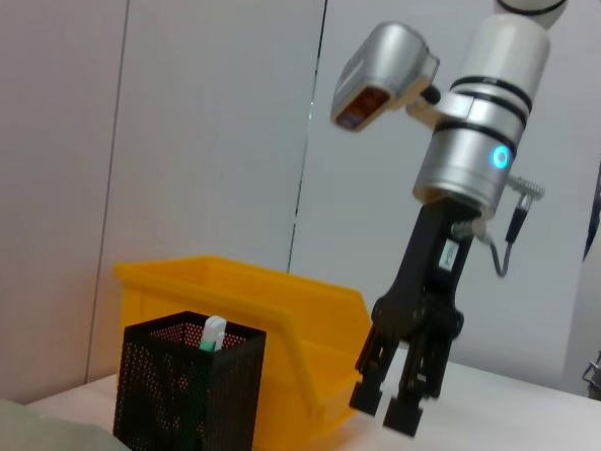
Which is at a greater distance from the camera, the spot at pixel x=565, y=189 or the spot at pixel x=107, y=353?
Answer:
The spot at pixel x=565, y=189
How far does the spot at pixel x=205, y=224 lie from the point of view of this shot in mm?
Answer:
740mm
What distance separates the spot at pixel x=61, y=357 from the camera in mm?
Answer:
567mm
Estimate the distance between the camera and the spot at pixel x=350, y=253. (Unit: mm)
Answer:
928mm
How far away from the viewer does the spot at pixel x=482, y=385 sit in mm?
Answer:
763mm
